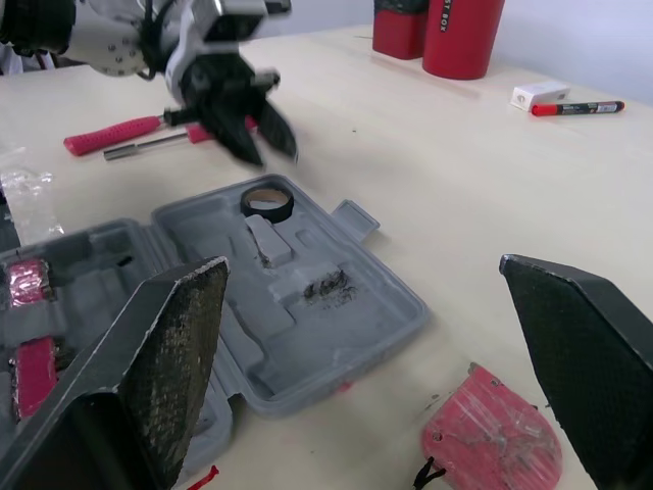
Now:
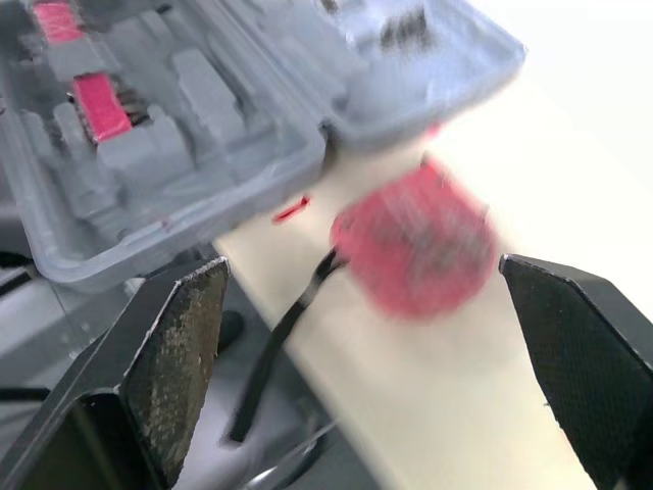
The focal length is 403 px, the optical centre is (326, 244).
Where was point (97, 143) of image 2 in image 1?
[19, 419]
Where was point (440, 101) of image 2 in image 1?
[343, 371]
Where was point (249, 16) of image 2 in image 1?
hidden
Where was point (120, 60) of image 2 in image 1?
[69, 319]
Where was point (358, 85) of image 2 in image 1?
[277, 347]
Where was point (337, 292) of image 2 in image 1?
out of view
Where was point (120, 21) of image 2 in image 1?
[83, 275]
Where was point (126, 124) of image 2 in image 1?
hidden
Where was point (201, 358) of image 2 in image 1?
on the gripper
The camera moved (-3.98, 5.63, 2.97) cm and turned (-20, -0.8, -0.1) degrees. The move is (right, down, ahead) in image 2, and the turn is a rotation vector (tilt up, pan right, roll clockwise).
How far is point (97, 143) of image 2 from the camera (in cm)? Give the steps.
Match in image 1: (19, 419)
Lens distortion: small
With the camera's turn undone = (19, 419) rotated by (20, 0.8, 0.1) degrees = (52, 267)
Parallax in y = 267 - 143 = 124 px
Pixels from centre = 267 - 244 = 23 px
Depth = (focal length * move down - pixels from centre * move ahead) / parallax = (403 * 5.63 - 23 * 2.97) / 124 = (2268.89 - 68.31) / 124 = 2200.58 / 124 = 17.7 cm
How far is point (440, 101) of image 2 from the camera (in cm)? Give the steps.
Match in image 1: (343, 371)
Lens distortion: small
With the camera's turn undone = (343, 371) rotated by (20, 0.8, 0.1) degrees = (348, 226)
Parallax in y = 226 - 101 = 125 px
Pixels from centre = 226 - 244 = -18 px
Depth = (focal length * move down - pixels from centre * move ahead) / parallax = (403 * 5.63 - (-18) * 2.97) / 125 = (2268.89 - (-53.46)) / 125 = 2322.35 / 125 = 18.6 cm
